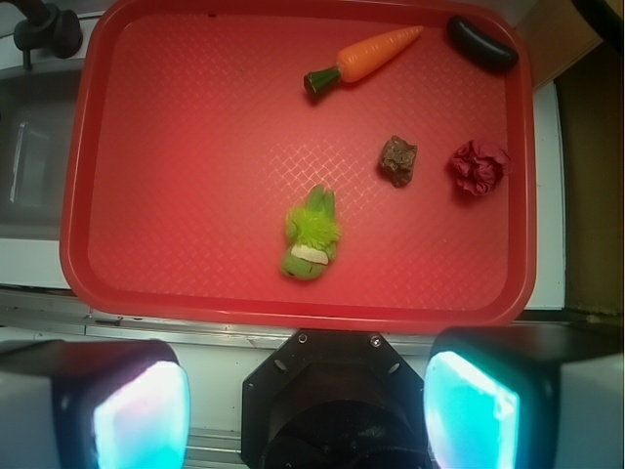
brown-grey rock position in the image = (397, 159)
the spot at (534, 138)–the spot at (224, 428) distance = 378 millimeters
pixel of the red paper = (479, 166)
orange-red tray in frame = true
